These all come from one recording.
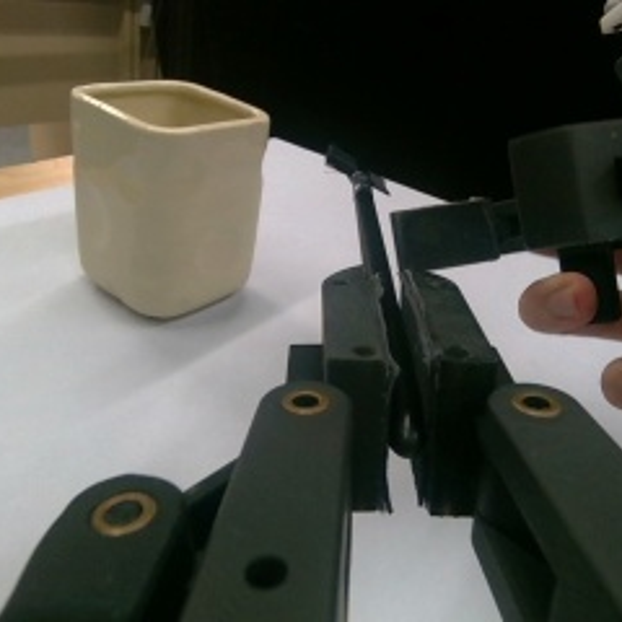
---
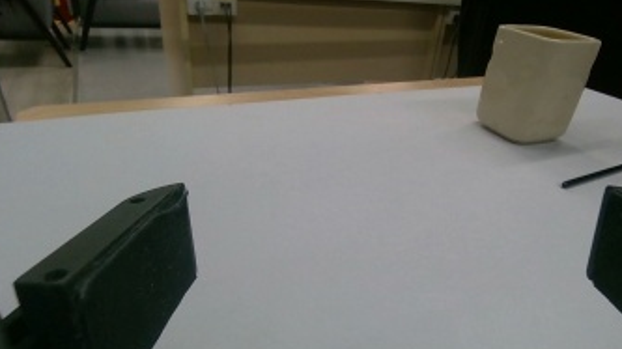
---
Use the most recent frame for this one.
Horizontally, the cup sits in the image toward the right.
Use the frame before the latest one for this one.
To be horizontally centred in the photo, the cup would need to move right.
